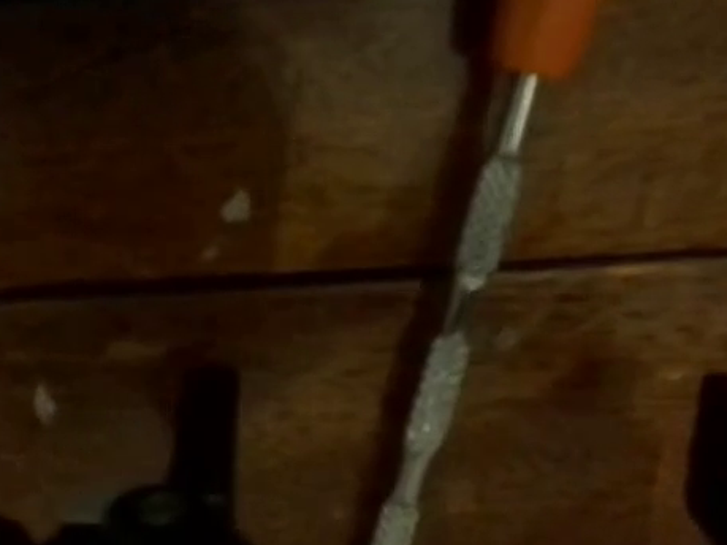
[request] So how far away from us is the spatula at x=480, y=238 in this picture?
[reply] Around 17.1 centimeters
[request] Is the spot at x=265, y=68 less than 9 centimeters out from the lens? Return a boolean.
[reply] False
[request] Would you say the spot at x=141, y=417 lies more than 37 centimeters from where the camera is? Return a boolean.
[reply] False
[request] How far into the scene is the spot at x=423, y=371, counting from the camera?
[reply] Around 17.8 centimeters
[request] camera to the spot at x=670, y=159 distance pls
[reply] Around 18.2 centimeters
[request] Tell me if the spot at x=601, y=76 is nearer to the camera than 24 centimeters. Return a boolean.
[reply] True
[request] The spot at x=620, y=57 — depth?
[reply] Around 17.5 centimeters
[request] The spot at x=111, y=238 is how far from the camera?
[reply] Around 16.3 centimeters
